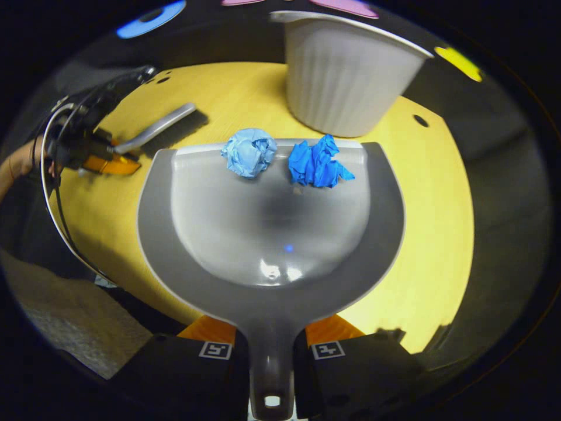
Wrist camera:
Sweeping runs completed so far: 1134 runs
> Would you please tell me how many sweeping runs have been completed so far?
So far, 1134 runs have been completed.
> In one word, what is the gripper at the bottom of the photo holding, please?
Dustpan
> At what distance from the camera does the spot at (325, 151) appear?
13.0 cm
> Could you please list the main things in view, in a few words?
Dustpan, crumpled blue papers, white bin, yellow table, another gripper
> Between the spot at (151, 147) and the spot at (234, 203), which is at greater depth?
the spot at (151, 147)
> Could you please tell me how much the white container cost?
I'm sorry, but I can't tell its price from a photo.
> Judging from the image, how far is the white ribbed bin seen at (346, 81) from the spot at (232, 154)?
11.0 cm
> Is the spot at (190, 161) farther from the camera than the white ribbed bin seen at (346, 81)?
yes
